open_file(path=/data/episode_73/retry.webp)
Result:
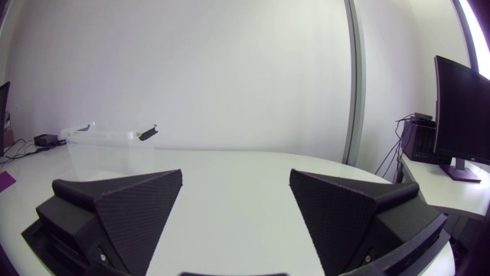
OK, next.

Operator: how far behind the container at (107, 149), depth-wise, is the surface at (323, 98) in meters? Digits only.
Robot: 0.489
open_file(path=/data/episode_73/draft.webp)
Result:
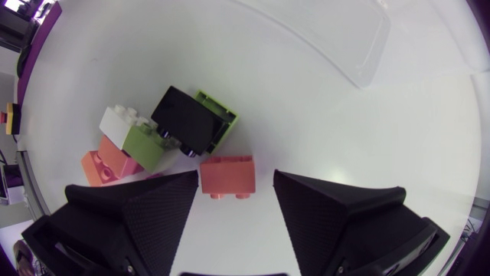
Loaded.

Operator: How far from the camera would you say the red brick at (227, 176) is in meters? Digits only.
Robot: 0.107
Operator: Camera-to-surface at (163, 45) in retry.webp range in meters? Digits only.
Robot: 0.698
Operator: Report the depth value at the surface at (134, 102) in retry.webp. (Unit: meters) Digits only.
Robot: 0.737
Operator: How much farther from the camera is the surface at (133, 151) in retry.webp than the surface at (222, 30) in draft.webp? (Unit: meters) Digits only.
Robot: 0.219
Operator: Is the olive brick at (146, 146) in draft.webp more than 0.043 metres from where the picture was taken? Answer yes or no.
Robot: yes
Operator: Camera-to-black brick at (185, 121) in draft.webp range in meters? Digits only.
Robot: 0.076
